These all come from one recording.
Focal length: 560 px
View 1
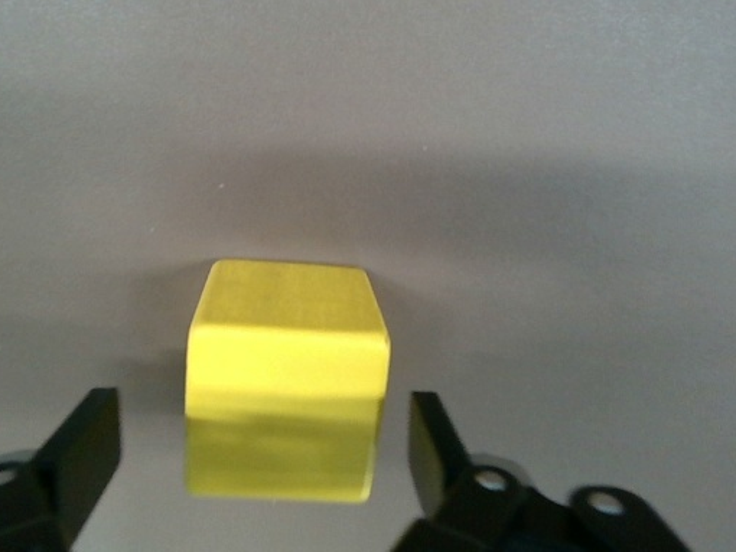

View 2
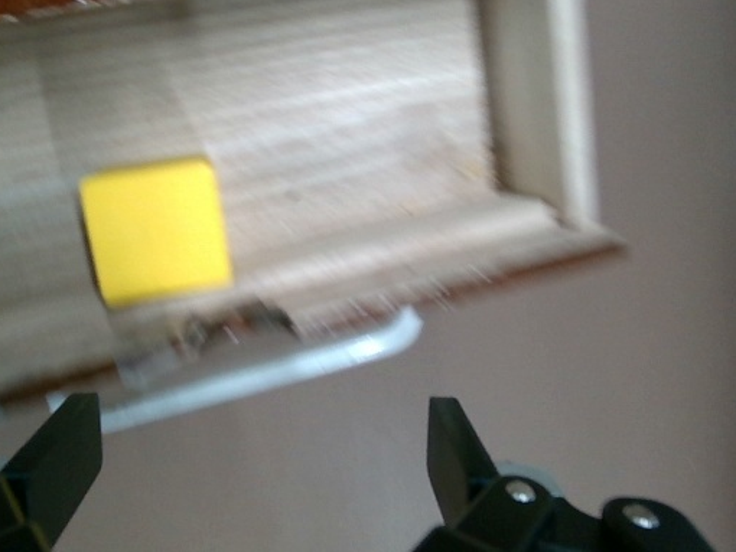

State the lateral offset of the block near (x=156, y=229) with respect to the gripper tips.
left: 5.0 centimetres
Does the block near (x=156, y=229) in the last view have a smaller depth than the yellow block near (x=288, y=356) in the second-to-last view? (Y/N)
N
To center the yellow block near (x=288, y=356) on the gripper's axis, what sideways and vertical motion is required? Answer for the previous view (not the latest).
right: 0.6 centimetres and up: 2.6 centimetres
